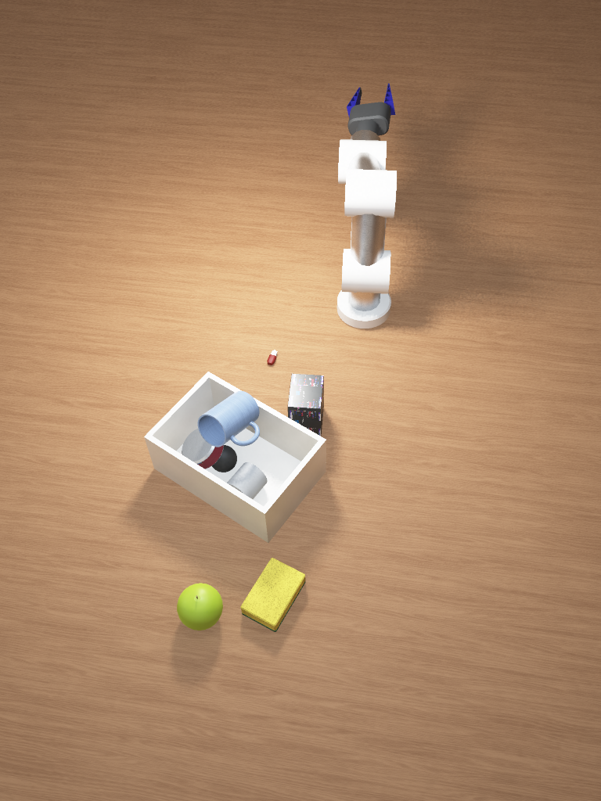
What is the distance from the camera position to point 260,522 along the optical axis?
1534 mm

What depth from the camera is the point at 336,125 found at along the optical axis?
2386 millimetres

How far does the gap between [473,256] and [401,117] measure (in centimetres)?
60.8

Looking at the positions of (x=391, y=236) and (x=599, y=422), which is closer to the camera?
(x=599, y=422)

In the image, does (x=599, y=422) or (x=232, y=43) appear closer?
(x=599, y=422)

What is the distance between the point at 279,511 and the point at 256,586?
0.15 m

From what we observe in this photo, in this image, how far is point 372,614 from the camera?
1.50 meters

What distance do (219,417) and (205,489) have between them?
5.84 inches

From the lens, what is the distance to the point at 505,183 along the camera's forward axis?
2.21 meters

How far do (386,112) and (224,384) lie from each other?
793mm

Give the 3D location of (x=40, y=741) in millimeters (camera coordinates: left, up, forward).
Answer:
(444, -581, 1376)

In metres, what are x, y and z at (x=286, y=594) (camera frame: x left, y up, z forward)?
(0.027, -0.357, 1.489)

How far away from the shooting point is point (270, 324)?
1927mm

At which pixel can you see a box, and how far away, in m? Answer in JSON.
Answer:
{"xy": [307, 401], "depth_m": 1.645}

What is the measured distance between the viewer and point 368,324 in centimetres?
189.4

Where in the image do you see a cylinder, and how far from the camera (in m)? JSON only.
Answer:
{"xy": [248, 479], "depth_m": 1.600}

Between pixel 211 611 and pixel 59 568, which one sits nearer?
pixel 211 611

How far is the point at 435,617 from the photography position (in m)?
1.49

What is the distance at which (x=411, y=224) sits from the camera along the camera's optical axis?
2124 mm
